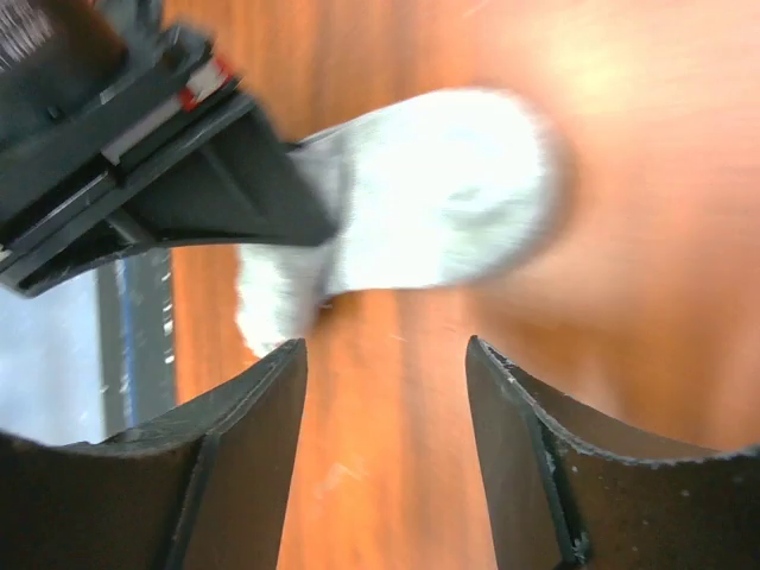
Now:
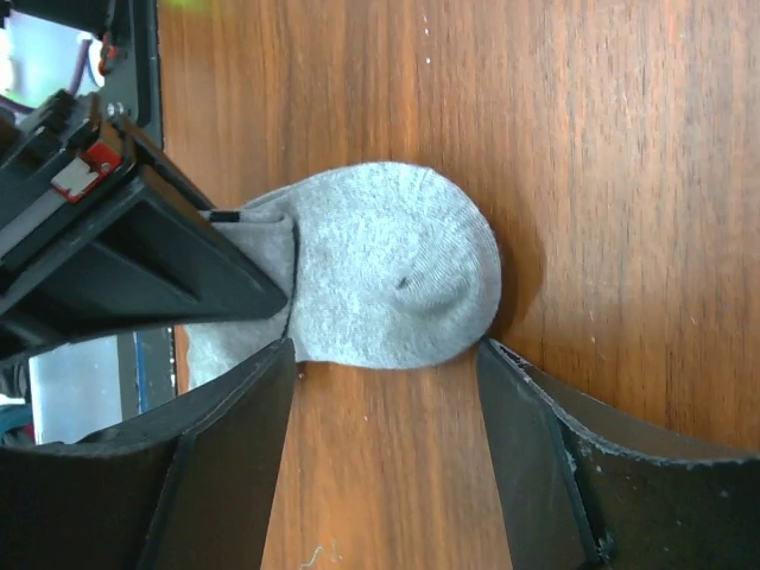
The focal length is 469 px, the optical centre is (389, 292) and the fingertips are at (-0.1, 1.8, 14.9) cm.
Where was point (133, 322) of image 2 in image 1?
[209, 235]
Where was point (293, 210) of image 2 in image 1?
[349, 145]
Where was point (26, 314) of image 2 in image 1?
[128, 214]
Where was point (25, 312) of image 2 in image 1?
[127, 212]
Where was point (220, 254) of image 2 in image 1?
[291, 178]
